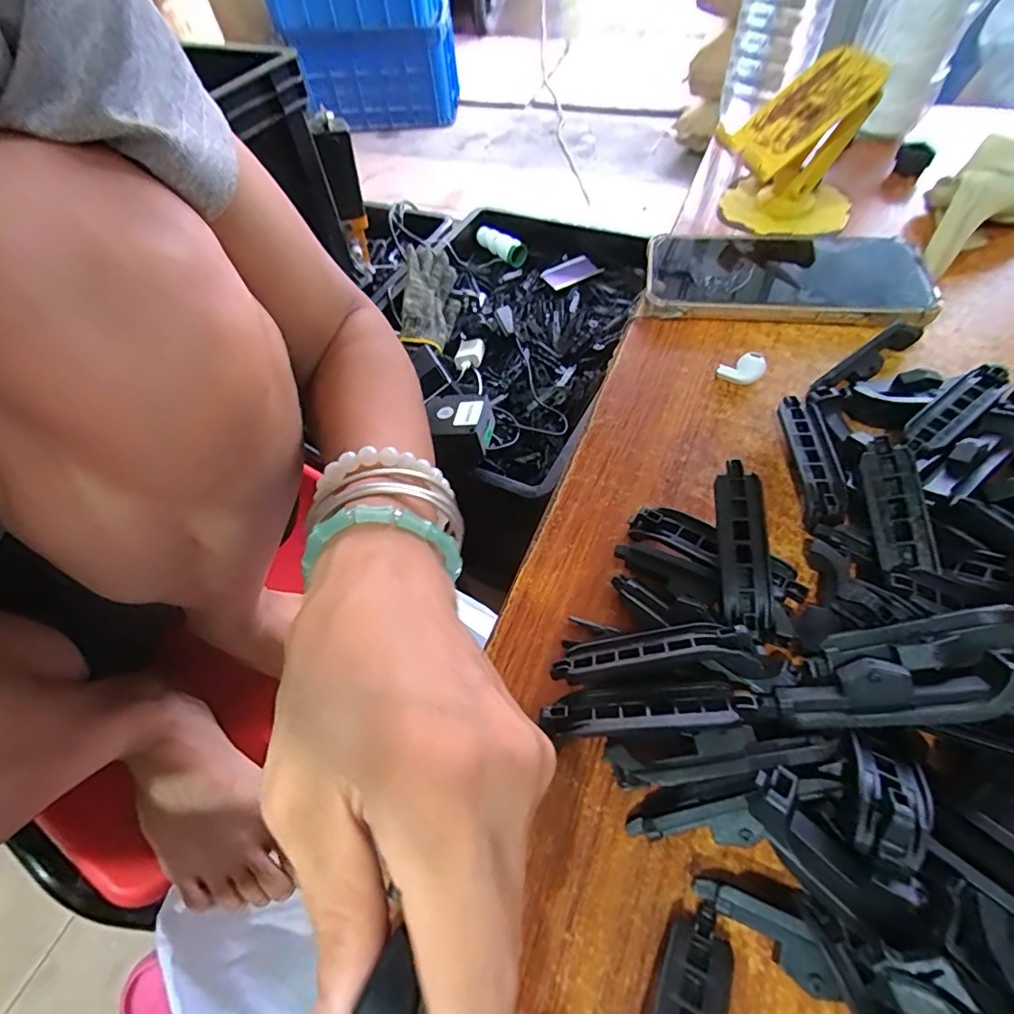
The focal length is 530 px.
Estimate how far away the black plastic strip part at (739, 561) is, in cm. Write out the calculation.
Endpoints: (737, 459), (748, 630)
Real size ≈ 7.0 cm
Apparent size = sqrt((748 - 737)^2 + (630 - 459)^2) = 171 px
Distance from the camera = focal length * real size / apparent size = 530 * 7.0 / 171 = 21.7 cm
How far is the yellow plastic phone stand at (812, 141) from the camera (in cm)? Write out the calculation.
Endpoints: (838, 46), (837, 233)
Real size ≈ 13.2 cm
Apparent size = sqrt((838 - 837)^2 + (233 - 46)^2) = 187 px
Distance from the camera = focal length * real size / apparent size = 530 * 13.2 / 187 = 37.4 cm
